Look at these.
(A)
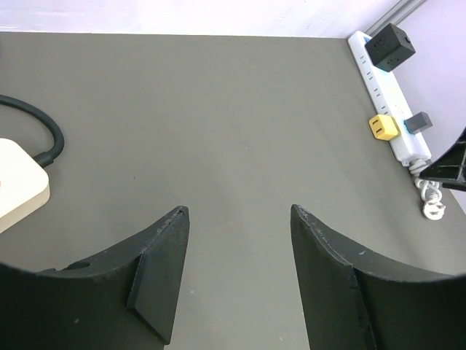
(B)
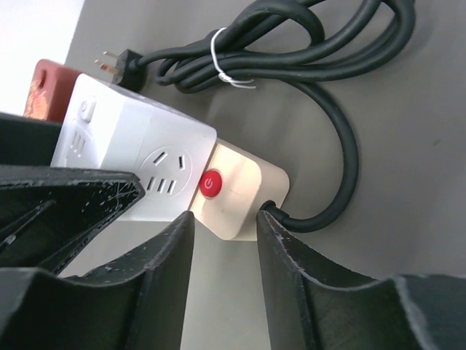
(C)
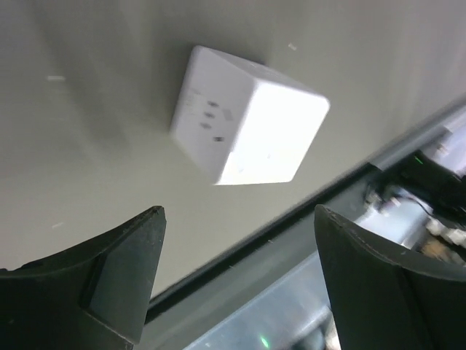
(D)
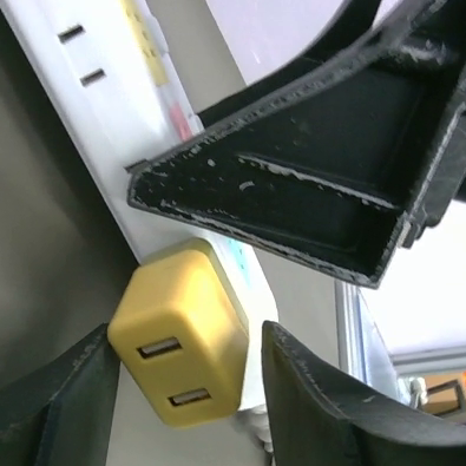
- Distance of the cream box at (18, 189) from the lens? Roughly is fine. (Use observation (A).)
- About 19 centimeters.
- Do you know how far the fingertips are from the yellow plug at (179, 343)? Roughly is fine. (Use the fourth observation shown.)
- About 3 centimeters.
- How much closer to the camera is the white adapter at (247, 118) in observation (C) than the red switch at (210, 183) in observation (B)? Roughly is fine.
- 2 centimeters.
